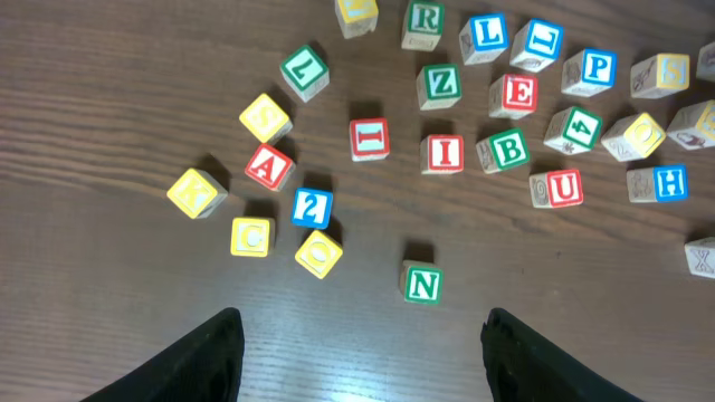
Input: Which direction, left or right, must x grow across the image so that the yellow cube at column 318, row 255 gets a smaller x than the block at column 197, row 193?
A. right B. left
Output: B
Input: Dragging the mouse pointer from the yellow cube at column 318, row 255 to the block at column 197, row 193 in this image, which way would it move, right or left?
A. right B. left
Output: B
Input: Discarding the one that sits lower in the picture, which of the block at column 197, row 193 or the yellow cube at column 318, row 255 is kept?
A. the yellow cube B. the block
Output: B
